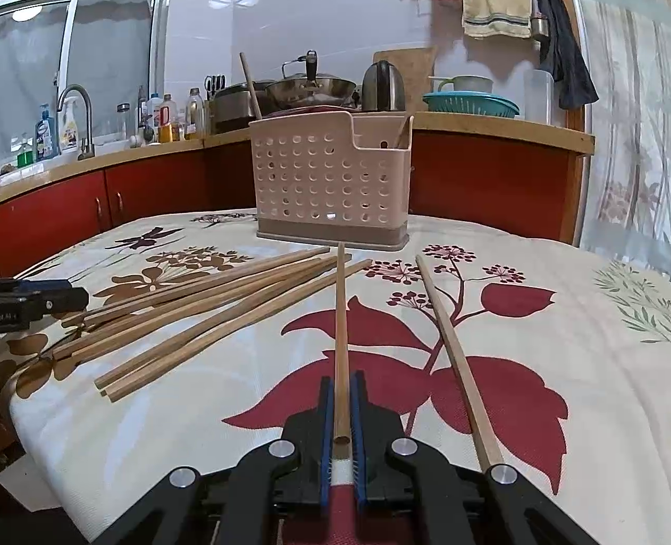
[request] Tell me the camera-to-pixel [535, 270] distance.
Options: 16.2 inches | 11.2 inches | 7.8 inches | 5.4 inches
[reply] 11.2 inches
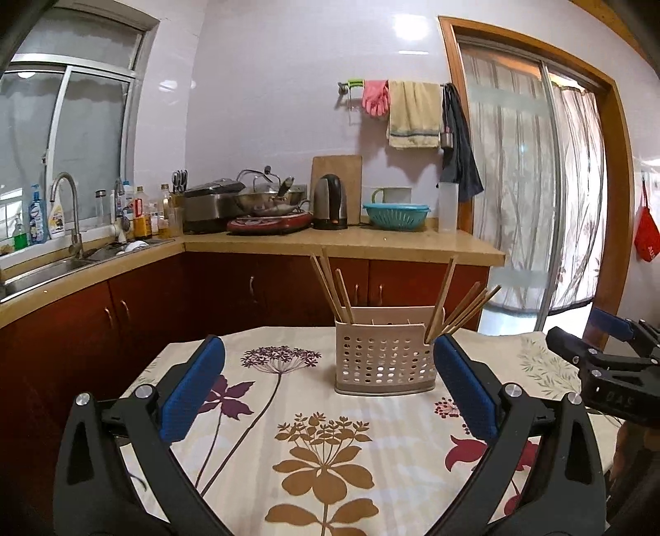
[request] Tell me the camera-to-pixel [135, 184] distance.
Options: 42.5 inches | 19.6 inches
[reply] 42.5 inches
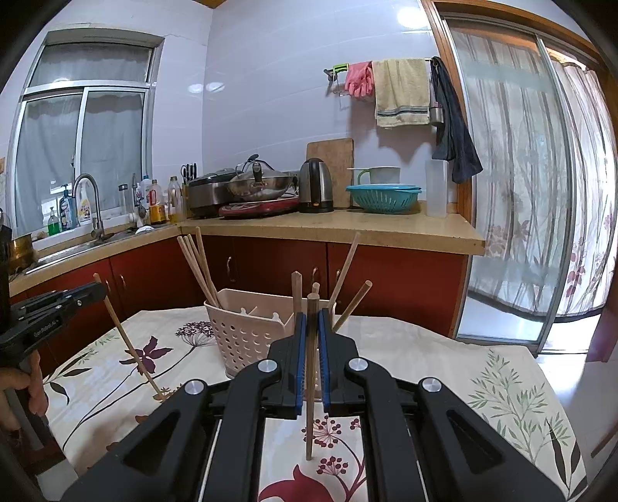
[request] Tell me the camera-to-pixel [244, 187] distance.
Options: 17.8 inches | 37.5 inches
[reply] 37.5 inches
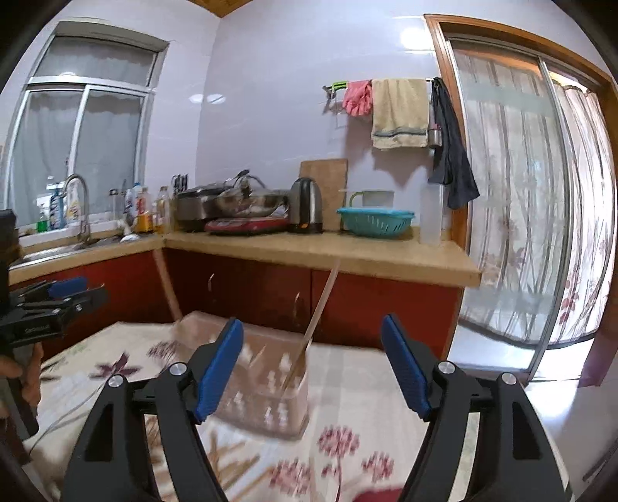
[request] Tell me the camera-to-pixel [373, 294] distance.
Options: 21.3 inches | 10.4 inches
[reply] 21.3 inches
